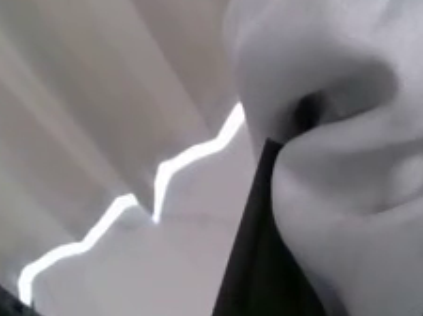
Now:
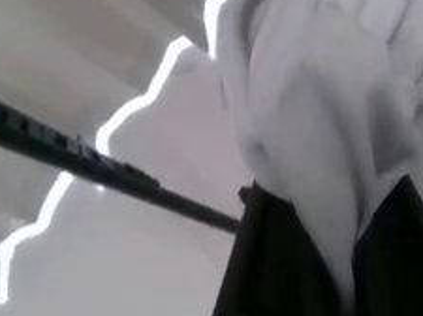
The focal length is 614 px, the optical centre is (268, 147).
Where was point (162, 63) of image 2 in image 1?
[105, 215]
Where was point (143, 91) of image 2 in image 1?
[79, 239]
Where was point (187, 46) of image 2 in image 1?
[132, 204]
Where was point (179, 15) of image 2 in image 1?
[133, 175]
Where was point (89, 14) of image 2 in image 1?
[48, 159]
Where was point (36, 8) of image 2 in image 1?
[0, 145]
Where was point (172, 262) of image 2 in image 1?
out of view
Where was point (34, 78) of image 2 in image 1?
out of view
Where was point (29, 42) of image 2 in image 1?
out of view
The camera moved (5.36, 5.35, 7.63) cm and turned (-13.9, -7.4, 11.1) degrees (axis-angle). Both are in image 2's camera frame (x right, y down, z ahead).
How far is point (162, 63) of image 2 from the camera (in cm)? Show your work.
In image 1: (105, 215)
Lens distortion: small
Without the rotation = (105, 215) rotated by (13.9, 7.4, -11.1) degrees = (189, 88)
Disparity in x = 189 - 162 = 27 px
Pixels from centre = 189 - 268 = -79 px
Depth = (focal length · move right - pixels from centre · move ahead) / disparity = (614 · 5.36 - (-79) · 7.63) / 27 = (3291.04 - (-602.77)) / 27 = 3893.81 / 27 = 144.2 cm
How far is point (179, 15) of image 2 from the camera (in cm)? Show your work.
In image 1: (133, 175)
Lens distortion: small
Without the rotation = (133, 175) rotated by (13.9, 7.4, -11.1) degrees = (206, 44)
Disparity in y = 44 - 15 = 29 px
Pixels from centre = 44 - 147 = -103 px
Depth = (focal length · move down - pixels from centre · move ahead) / disparity = (614 · 5.35 - (-103) · 7.63) / 29 = (3284.9 - (-785.89)) / 29 = 4070.79 / 29 = 140.4 cm
